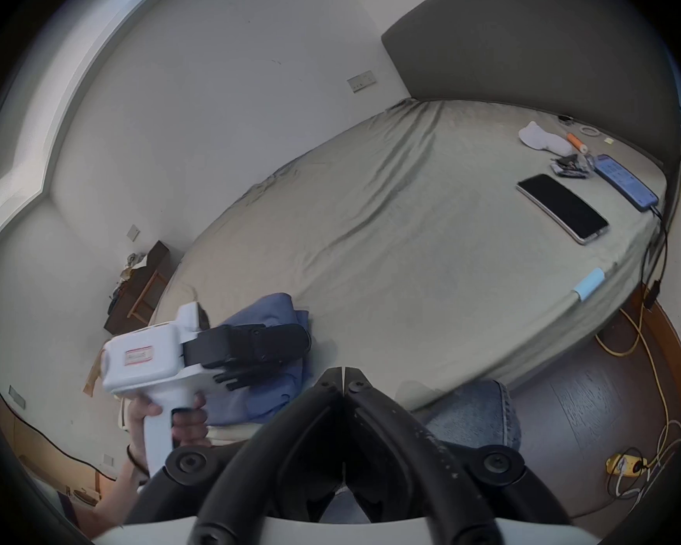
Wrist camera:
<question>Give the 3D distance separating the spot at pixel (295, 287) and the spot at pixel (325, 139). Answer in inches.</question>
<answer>50.7</answer>
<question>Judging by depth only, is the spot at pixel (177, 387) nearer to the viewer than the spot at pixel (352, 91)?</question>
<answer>Yes.</answer>
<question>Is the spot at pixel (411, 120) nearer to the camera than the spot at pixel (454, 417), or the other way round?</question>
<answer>spot at pixel (454, 417)</answer>
